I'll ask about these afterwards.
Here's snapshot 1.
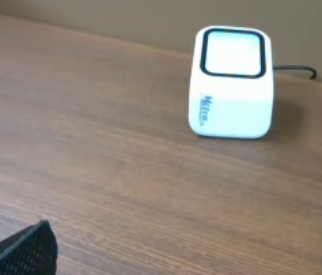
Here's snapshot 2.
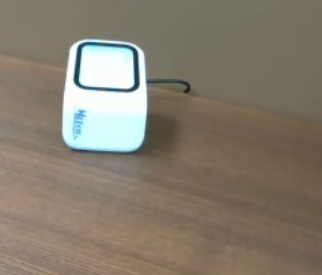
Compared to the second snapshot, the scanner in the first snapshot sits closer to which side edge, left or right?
Right

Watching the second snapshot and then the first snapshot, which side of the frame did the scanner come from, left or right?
Left

